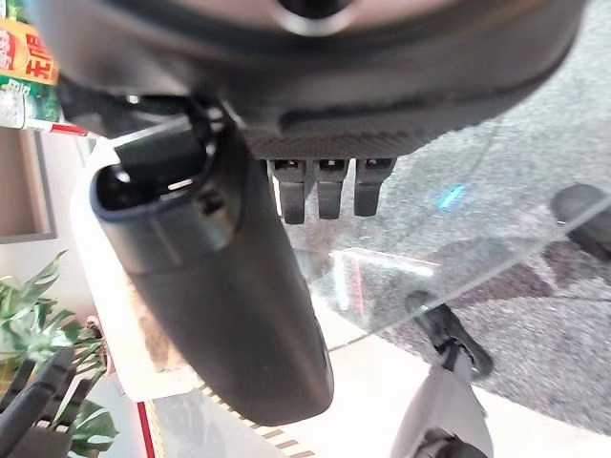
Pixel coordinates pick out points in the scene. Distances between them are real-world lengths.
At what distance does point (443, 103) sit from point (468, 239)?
59.0 cm

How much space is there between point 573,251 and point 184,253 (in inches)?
24.71

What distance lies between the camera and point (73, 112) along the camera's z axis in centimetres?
5.3

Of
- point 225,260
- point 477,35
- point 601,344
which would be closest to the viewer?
point 477,35

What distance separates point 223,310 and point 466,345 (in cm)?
61.1

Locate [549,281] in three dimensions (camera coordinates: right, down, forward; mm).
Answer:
(428, 79, 496)

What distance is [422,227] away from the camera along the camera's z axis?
0.612m

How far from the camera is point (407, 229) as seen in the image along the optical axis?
0.631 m

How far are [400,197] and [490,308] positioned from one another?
280 mm

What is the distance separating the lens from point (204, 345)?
76 mm

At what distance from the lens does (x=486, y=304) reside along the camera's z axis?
55.5 cm

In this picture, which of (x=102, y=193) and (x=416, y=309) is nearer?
(x=102, y=193)

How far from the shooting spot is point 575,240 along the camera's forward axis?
0.469 m

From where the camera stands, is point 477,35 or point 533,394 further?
point 533,394

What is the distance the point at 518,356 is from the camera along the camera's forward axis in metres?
0.537

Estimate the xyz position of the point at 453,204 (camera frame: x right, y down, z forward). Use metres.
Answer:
(0.304, -0.064, 0.578)

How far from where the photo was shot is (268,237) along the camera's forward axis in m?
0.073

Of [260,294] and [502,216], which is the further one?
[502,216]

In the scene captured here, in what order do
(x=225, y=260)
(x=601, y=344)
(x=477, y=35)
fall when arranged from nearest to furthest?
(x=477, y=35) < (x=225, y=260) < (x=601, y=344)

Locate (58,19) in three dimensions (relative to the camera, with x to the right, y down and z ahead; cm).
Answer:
(-3.5, -3.1, 4.1)

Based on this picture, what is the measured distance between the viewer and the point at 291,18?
1.62 inches

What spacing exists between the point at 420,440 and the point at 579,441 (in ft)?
1.510

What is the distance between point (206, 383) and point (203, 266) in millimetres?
47
